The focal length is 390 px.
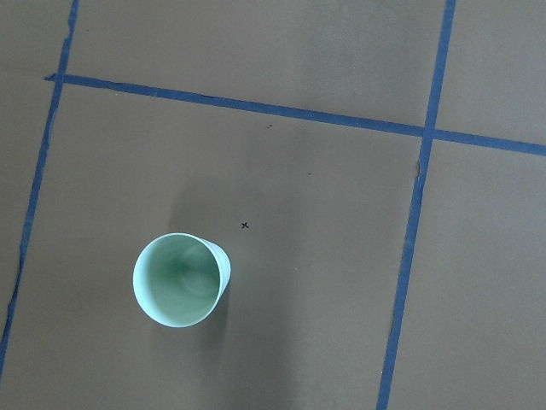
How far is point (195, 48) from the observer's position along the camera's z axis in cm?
42.5

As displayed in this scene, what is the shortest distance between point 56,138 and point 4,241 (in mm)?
126

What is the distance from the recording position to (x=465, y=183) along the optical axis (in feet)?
1.281

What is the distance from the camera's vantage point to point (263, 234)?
1.332 feet

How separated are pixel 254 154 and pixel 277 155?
0.079ft

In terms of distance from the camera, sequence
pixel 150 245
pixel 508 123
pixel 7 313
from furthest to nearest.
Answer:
pixel 7 313 > pixel 508 123 > pixel 150 245

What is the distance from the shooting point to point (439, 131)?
39.6cm

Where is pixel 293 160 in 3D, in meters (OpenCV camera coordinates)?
(0.020, -0.045, 0.408)

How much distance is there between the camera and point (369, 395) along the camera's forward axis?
38.7cm

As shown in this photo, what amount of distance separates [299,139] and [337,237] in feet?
0.352

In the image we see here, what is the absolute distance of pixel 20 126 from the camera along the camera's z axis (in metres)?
0.438

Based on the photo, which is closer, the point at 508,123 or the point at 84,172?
the point at 508,123

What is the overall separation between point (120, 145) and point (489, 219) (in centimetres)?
38.6

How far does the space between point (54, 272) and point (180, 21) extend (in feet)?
0.993

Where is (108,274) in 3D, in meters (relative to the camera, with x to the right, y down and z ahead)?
(-0.175, 0.075, 0.418)

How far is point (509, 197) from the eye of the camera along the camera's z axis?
0.386m

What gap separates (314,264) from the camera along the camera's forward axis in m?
0.399

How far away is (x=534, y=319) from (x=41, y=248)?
1.668ft

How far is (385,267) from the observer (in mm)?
393

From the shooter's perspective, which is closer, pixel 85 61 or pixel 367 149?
pixel 367 149

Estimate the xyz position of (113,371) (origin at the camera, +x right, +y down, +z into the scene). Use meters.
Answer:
(-0.168, 0.175, 0.412)

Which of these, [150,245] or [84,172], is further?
[84,172]

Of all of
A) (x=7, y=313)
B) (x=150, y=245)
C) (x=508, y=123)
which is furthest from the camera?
(x=7, y=313)
